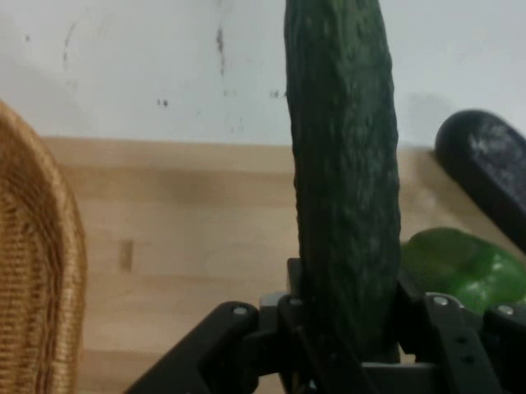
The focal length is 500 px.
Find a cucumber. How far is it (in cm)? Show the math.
Pixel: (339, 57)
Opposite edges: (295, 184), (397, 175)
Span in pixels = sqrt((397 - 295)^2 + (184 - 175)^2) = 102 px
Real span ≈ 2.9 cm
Depth = focal length * real span / span in pixels = 500 * 2.9 / 102 = 14.2 cm
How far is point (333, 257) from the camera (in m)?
0.139
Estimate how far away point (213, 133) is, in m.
0.355
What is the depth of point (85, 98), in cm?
36.5
